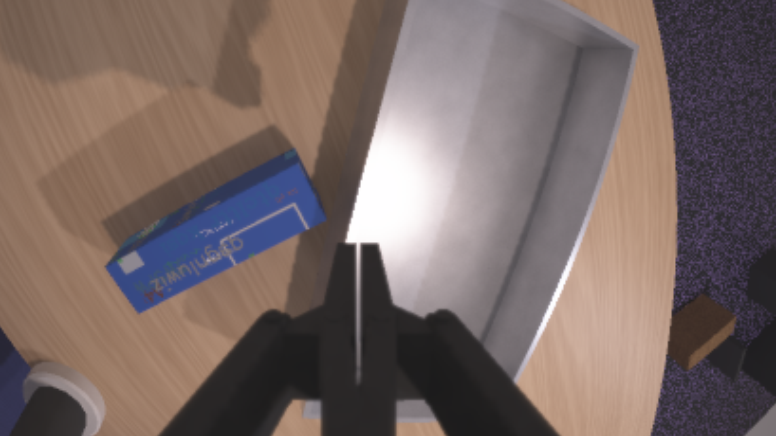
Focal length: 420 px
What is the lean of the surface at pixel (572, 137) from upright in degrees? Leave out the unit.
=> 1
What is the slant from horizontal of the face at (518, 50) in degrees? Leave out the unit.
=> 0
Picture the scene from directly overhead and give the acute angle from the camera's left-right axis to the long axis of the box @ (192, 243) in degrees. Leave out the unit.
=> 23
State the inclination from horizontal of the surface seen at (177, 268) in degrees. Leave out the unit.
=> 0
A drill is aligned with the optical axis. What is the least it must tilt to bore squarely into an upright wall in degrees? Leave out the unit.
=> 66
